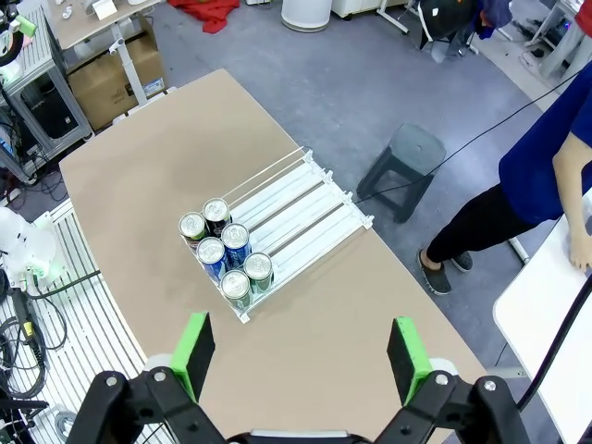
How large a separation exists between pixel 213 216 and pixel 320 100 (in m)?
1.708

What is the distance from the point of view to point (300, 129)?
6.525 feet

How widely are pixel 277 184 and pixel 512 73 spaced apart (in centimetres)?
313.1

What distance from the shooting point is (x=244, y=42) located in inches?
88.33

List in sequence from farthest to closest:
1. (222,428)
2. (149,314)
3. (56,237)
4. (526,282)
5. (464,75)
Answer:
(464,75) > (56,237) > (526,282) > (149,314) > (222,428)

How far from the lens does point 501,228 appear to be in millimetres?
1039

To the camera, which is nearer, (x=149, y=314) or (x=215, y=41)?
(x=149, y=314)

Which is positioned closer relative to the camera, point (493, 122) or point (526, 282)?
point (526, 282)

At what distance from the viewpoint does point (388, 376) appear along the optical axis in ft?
2.164

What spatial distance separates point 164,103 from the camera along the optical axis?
89.7cm

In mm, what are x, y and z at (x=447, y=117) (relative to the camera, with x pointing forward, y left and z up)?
(2155, -1105, 821)

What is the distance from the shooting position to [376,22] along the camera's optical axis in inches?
98.71

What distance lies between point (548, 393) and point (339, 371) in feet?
2.082

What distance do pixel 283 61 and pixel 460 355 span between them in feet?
7.167

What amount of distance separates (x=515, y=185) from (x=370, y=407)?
80.9cm

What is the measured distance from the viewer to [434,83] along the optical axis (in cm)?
227.9

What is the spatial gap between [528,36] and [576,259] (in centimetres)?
400.5

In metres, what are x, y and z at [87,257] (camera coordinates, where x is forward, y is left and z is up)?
(0.827, 0.597, -0.077)

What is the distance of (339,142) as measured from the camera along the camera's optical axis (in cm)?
197.6

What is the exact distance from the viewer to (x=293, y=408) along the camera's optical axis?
62.4cm

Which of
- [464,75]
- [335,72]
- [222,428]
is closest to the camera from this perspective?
[222,428]

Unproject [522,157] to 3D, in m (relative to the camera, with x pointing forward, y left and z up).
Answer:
(0.863, -0.716, 0.231)

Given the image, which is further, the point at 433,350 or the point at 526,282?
the point at 526,282
